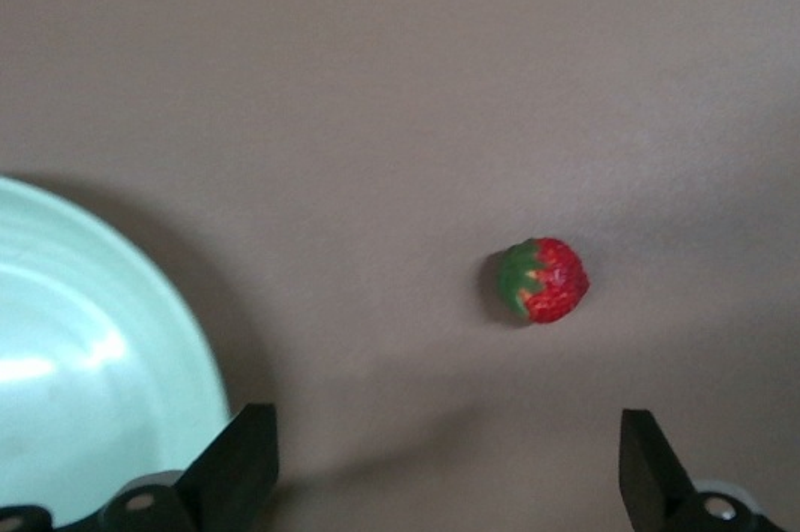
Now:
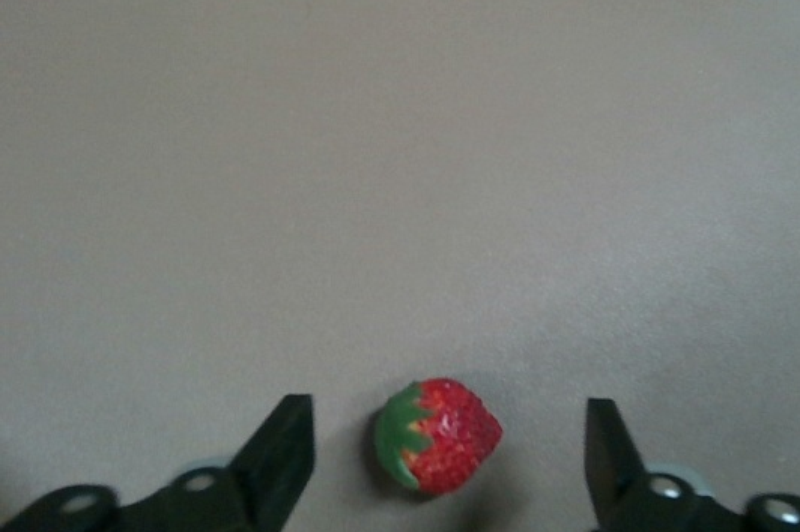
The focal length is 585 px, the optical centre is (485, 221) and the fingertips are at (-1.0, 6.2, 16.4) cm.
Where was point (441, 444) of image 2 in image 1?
[550, 290]
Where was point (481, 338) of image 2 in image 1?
[582, 209]
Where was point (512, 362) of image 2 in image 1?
[603, 232]
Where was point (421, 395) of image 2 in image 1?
[539, 251]
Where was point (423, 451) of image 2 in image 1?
[536, 293]
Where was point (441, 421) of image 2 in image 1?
[553, 274]
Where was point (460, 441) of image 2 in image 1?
[565, 290]
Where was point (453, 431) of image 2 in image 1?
[561, 282]
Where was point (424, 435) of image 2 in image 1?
[539, 281]
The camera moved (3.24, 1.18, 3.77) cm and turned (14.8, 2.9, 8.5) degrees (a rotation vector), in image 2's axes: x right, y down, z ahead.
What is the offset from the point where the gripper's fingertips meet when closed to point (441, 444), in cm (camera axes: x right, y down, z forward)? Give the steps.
Same point in image 1: (550, 290)
Lens distortion: small
With the camera's turn undone = (550, 290) rotated by (-14.8, -2.9, -8.5) degrees = (545, 441)
Disparity in x = 545 - 441 = 104 px
Pixels from centre = 545 - 485 = 60 px
Depth = (focal length * move right - pixels from centre * move ahead) / disparity = (585 * 3.24 - 60 * 3.77) / 104 = (1895.4 - 226.2) / 104 = 1669.2 / 104 = 16.1 cm
Right of the camera = (x - centre x) * depth / focal length = (441 - 485) * 16.1 / 585 = -1.2 cm
Down from the camera = (y - centre y) * depth / focal length = (444 - 221) * 16.1 / 585 = 6.1 cm
Offset = (right, down, depth) - fingertips = (-1.2, 6.1, 16.1) - (-1.0, 6.2, 16.4) = (-0.2, -0.1, -0.3) cm
Between the fingers? yes
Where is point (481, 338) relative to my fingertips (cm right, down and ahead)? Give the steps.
Same point in image 1: (582, 209)
Lens distortion: small
With the camera's turn undone = (582, 209) rotated by (-14.8, -2.9, -8.5) degrees = (562, 349)
Disparity in x = 562 - 481 = 81 px
Pixels from centre = 562 - 485 = 77 px
Depth = (focal length * move right - pixels from centre * move ahead) / disparity = (585 * 3.24 - 77 * 3.77) / 81 = (1895.4 - 290.29) / 81 = 1605.11 / 81 = 19.8 cm
Right of the camera = (x - centre x) * depth / focal length = (481 - 485) * 19.8 / 585 = -0.1 cm
Down from the camera = (y - centre y) * depth / focal length = (338 - 221) * 19.8 / 585 = 4.0 cm
Offset = (right, down, depth) - fingertips = (-0.1, 4.0, 19.8) - (-1.0, 6.2, 16.4) = (0.9, -2.2, 3.4) cm
Between the fingers? no
